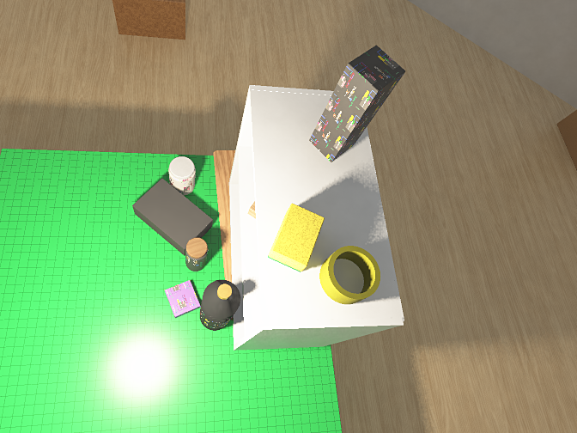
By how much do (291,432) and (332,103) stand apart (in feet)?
2.731

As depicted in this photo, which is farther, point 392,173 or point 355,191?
point 392,173

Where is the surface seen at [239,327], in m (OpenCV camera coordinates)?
(-0.136, 0.310, 1.080)

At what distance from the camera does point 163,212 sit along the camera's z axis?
1103mm

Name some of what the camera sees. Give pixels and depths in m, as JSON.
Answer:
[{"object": "bottle", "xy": [219, 304], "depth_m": 0.837}, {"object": "jar", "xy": [182, 174], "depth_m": 1.105}, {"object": "box", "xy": [355, 101], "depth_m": 0.673}]

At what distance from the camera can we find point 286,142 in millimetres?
817

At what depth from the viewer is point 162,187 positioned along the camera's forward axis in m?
1.132

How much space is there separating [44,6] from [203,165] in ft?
5.850

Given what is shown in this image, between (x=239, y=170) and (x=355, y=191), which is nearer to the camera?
(x=355, y=191)

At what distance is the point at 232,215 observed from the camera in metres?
1.207

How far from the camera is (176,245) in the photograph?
1100 mm

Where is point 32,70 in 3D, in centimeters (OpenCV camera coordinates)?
(-136.8, -78.5, 197.0)

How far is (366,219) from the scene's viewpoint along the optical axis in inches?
31.07

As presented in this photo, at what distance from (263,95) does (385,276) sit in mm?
456

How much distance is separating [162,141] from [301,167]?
1403 mm

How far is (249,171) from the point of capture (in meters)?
1.026

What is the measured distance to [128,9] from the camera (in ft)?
6.725

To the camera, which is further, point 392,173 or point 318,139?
point 392,173
